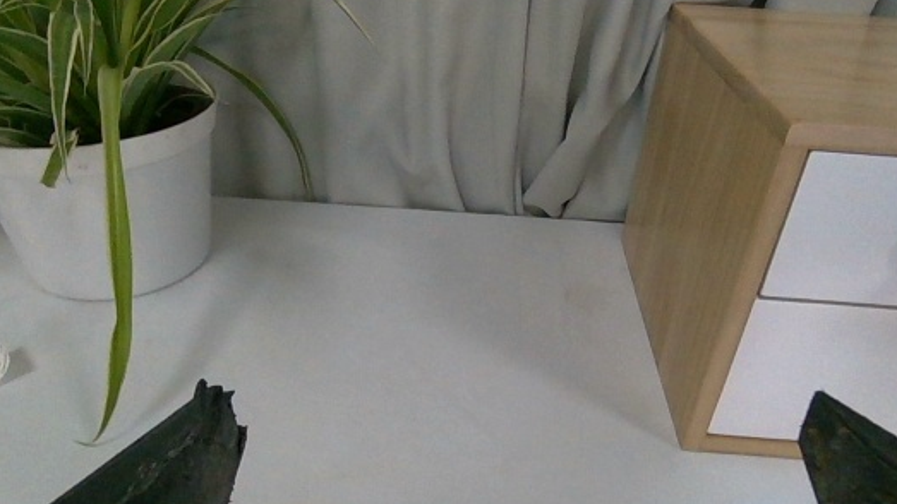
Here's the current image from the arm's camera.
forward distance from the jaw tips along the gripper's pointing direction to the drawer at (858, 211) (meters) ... 0.21
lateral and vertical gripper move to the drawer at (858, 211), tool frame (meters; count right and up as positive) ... 0.18, -0.06
